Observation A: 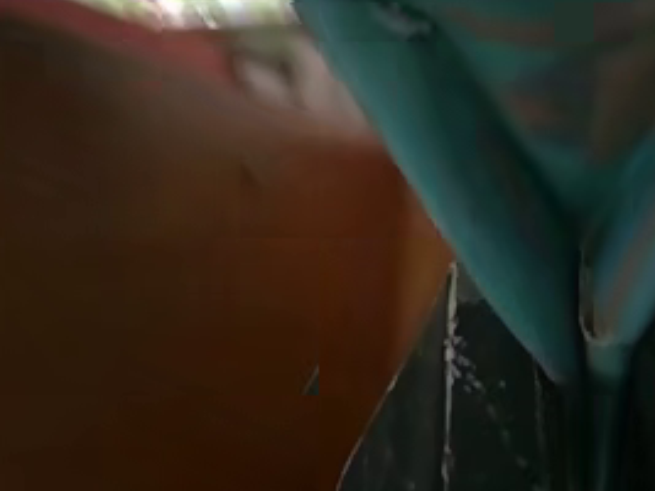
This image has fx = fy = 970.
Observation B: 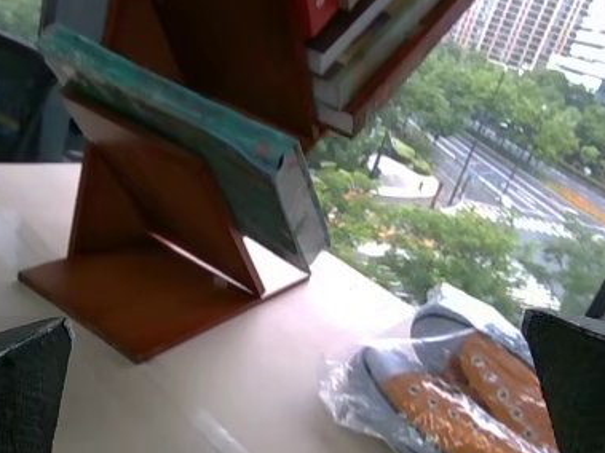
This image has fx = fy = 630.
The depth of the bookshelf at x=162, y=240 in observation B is 673 mm.
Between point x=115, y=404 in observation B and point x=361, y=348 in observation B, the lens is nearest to point x=115, y=404 in observation B.
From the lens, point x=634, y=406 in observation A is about 69 mm away.
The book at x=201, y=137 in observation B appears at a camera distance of 427 mm.
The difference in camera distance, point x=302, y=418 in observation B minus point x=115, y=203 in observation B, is -135 mm.
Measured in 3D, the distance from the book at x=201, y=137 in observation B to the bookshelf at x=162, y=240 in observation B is 271 mm.
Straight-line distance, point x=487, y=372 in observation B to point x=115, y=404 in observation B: 277 mm.
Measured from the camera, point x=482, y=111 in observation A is 65 mm away.
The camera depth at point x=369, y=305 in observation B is 688 mm.
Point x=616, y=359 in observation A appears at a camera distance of 70 mm.
